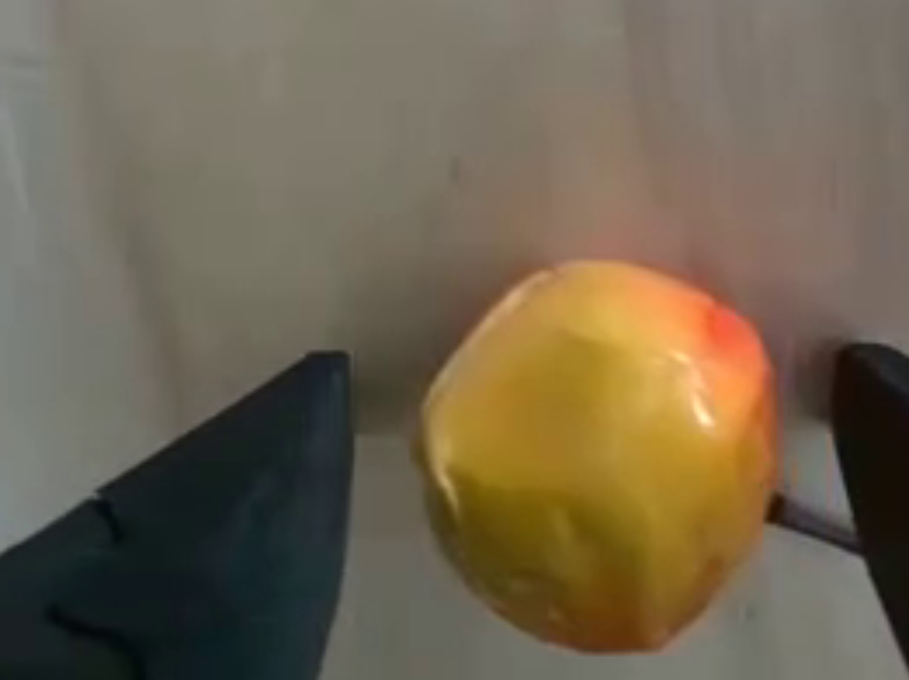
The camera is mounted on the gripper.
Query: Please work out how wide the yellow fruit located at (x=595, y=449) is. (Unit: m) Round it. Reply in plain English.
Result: From the image, the width of the yellow fruit located at (x=595, y=449) is estimated at 0.03 m.
